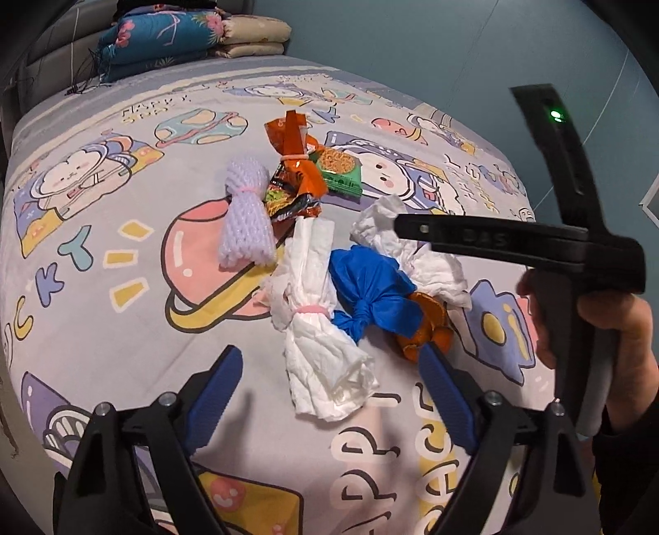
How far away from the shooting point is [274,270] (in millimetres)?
194

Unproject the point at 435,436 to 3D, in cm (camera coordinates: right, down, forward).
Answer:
(8.2, 12.2, 15.8)

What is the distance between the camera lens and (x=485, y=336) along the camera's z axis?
237 millimetres

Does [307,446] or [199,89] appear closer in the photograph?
[307,446]

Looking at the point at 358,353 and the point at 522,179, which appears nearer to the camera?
the point at 358,353

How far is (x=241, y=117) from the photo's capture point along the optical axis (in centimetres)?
39.4

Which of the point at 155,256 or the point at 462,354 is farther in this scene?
the point at 462,354

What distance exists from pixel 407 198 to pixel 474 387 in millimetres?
328

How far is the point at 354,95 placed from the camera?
71.3cm

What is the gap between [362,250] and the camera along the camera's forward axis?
21.9cm

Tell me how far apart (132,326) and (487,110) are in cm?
174.2

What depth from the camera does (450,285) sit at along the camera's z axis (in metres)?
0.241

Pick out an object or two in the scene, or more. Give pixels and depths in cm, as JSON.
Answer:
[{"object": "tied white tissue", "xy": [321, 329], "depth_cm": 16.5}]

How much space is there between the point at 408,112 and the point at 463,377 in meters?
0.964

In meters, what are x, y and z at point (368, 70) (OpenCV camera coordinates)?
(0.248, -1.354, 1.213)

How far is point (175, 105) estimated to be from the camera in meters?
0.390

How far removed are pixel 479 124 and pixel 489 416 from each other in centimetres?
167.5

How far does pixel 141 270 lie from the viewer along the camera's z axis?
171mm
